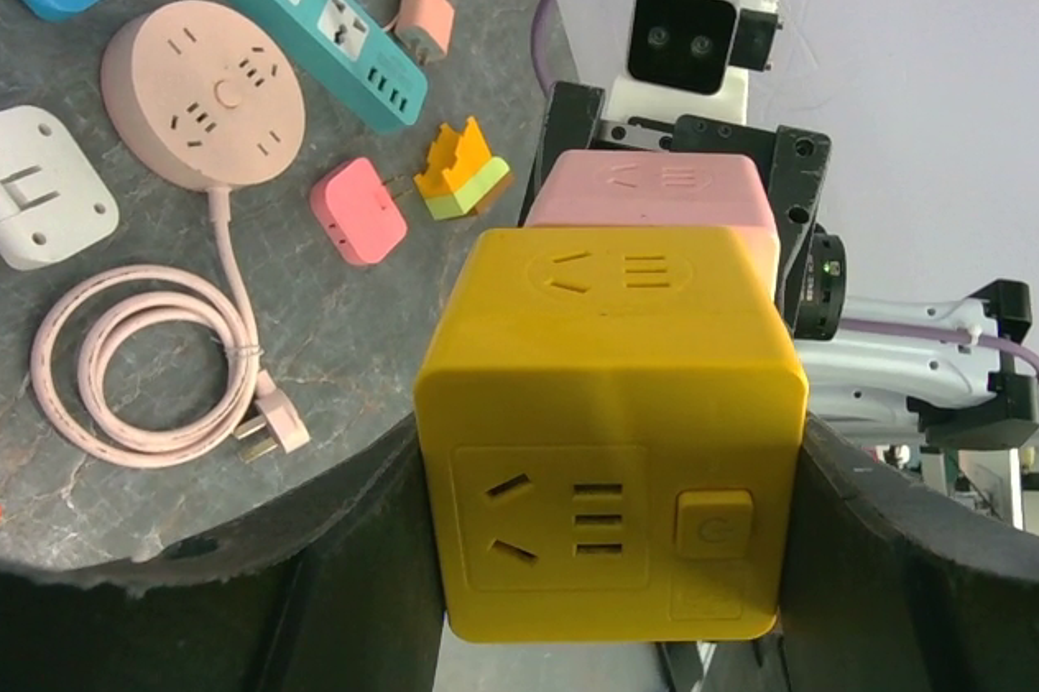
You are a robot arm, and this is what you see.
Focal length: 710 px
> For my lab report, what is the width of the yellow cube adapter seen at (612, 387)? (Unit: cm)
Approx. 5.4 cm
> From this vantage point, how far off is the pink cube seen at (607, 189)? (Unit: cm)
Approx. 17.6 cm
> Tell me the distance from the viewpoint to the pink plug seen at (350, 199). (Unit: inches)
Approx. 18.9 in
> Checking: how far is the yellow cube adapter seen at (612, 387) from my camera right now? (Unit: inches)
Approx. 3.8 in
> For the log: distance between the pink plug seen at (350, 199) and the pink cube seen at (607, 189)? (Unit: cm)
Approx. 35.5 cm
